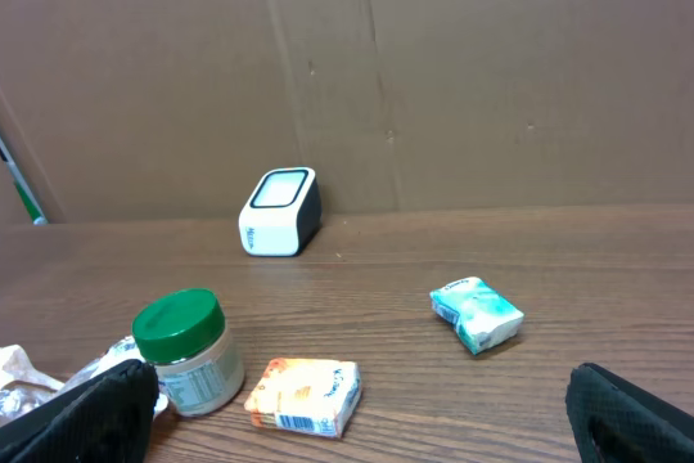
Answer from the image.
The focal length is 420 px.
Imagine someone sliding the green-lidded jar over to the packet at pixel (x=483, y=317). Right or left, in the image?
Right.
Would the fingertips undershoot the level of the packet were the gripper moved 11 centimetres forward along its axis? Answer yes or no.
Yes.
